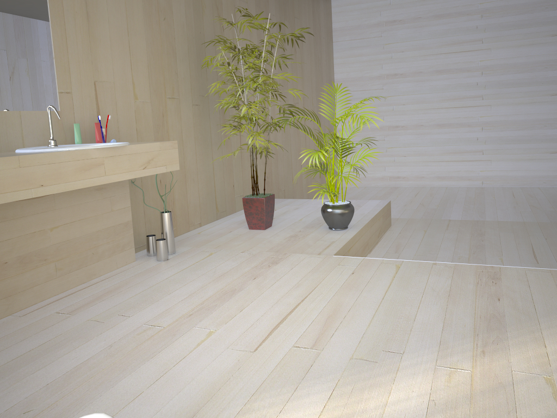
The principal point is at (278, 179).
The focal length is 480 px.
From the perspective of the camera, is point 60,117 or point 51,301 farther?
point 60,117

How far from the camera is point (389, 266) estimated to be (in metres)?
2.74

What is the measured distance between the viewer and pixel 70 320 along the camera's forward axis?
2.21m

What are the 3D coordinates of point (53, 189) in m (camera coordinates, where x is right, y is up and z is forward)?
(-0.97, -0.04, 2.07)

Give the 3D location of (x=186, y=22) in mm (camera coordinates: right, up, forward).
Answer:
(-752, 1289, 3929)

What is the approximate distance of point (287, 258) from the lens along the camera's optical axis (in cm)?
302

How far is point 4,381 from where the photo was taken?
169cm

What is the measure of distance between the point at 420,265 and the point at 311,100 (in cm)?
436

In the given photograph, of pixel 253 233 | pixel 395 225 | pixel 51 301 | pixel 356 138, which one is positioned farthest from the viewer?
pixel 356 138

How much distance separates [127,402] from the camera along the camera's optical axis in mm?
1519

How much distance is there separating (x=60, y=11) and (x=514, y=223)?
4326 mm

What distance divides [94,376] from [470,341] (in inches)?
54.0

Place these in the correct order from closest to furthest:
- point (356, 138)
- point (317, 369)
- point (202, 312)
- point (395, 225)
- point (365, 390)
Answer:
point (365, 390), point (317, 369), point (202, 312), point (395, 225), point (356, 138)

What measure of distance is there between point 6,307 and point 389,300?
71.5 inches

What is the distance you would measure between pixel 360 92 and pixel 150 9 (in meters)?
4.75

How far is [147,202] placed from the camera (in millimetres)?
3473

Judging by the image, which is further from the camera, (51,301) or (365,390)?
(51,301)

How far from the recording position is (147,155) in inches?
104

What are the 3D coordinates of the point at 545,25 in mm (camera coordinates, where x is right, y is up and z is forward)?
(3651, 2117, 6588)

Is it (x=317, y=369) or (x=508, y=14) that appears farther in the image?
(x=508, y=14)

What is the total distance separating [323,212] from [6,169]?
2.32 metres

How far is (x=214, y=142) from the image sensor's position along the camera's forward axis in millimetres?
4327

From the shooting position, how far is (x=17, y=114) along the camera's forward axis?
250 cm
